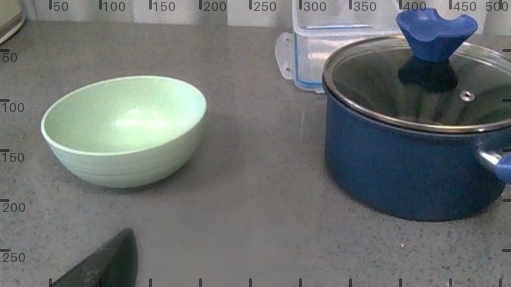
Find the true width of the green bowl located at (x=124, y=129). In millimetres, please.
125
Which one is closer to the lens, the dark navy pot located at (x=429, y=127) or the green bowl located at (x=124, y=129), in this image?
dark navy pot
